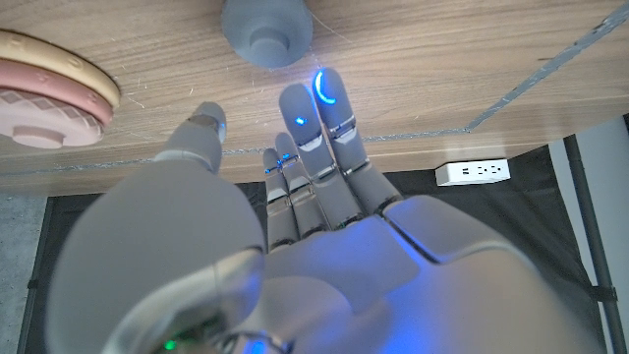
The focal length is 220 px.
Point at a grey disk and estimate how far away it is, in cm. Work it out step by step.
Pixel: (267, 29)
Endpoints: (223, 34), (313, 34)
Apparent size = 313 − 223 = 90 px
Physical size ≈ 5.9 cm
Depth = focal length × physical size ÷ apparent size = 220 × 5.9 ÷ 90 = 14.4 cm
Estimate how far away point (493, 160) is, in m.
0.524
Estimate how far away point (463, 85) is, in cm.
23.9
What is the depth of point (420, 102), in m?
0.269
